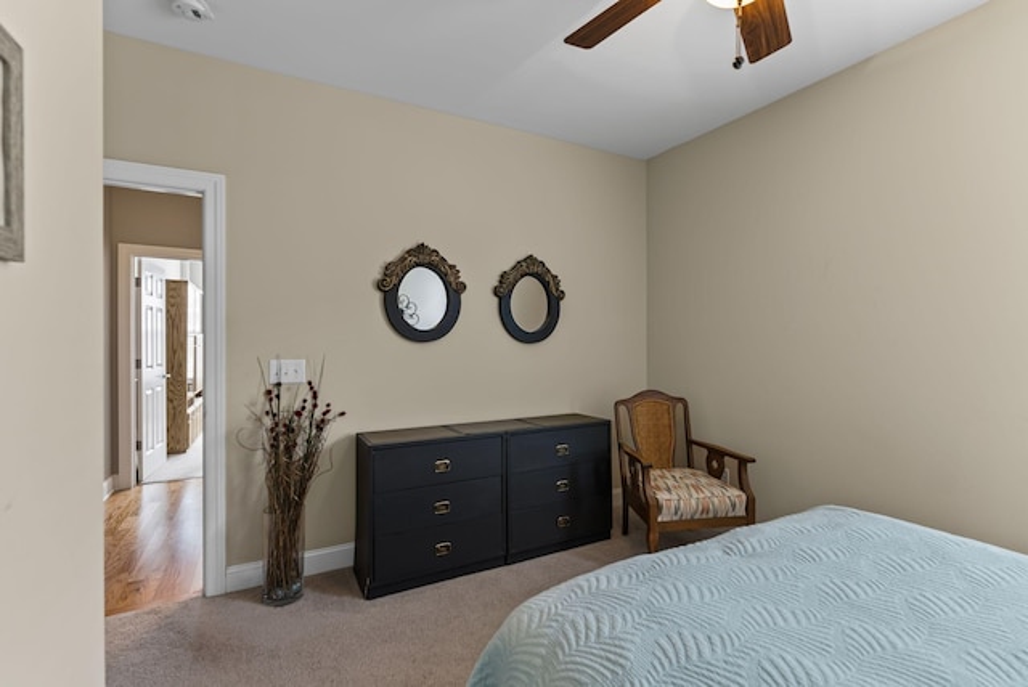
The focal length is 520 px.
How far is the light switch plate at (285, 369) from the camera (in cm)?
276.6
